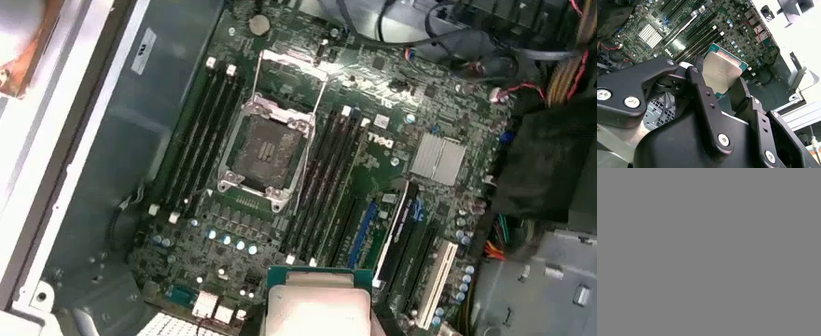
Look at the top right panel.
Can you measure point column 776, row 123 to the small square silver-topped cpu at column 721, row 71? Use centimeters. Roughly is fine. 7
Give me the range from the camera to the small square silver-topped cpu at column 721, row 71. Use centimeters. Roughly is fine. 15
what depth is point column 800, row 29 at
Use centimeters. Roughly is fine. 33
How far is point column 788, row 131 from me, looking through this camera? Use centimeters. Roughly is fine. 10
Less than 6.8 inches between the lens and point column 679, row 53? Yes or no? No.
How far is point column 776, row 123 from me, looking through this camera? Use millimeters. 104
